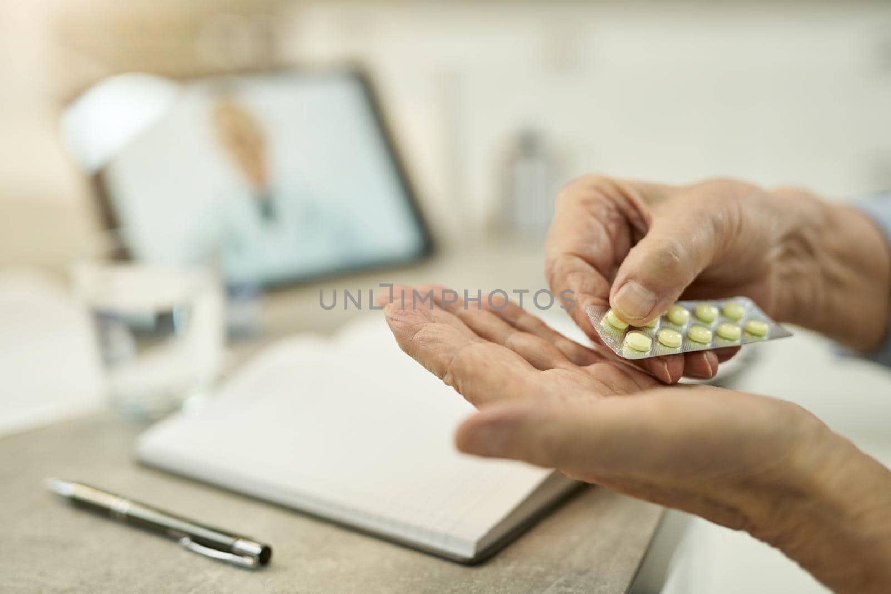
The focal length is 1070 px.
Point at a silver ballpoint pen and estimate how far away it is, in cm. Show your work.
Pixel: (167, 525)
Opposite edges: (47, 482), (267, 560)
Span in pixels = √((267 − 47)² + (560 − 482)²) = 233 px
Actual span ≈ 10.9 cm
Distance = focal length × actual span ÷ span in pixels = 1070 × 10.9 ÷ 233 = 50.1 cm
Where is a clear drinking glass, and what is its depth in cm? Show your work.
Pixel: (152, 328)
Opposite edges: (106, 233), (190, 402)
Span in pixels = √((190 − 106)² + (402 − 233)²) = 189 px
Actual span ≈ 11.3 cm
Distance = focal length × actual span ÷ span in pixels = 1070 × 11.3 ÷ 189 = 64.0 cm
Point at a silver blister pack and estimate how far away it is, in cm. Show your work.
Pixel: (687, 343)
Opposite edges: (598, 334), (791, 332)
Span in pixels = √((791 − 598)² + (334 − 332)²) = 193 px
Actual span ≈ 9.2 cm
Distance = focal length × actual span ÷ span in pixels = 1070 × 9.2 ÷ 193 = 51.0 cm
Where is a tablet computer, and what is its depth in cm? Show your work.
Pixel: (267, 179)
Opposite edges: (98, 173), (411, 190)
Span in pixels = √((411 − 98)² + (190 − 173)²) = 313 px
Actual span ≈ 24.8 cm
Distance = focal length × actual span ÷ span in pixels = 1070 × 24.8 ÷ 313 = 84.8 cm
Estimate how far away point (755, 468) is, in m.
0.43
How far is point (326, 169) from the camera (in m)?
0.88
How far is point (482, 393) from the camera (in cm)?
44.1
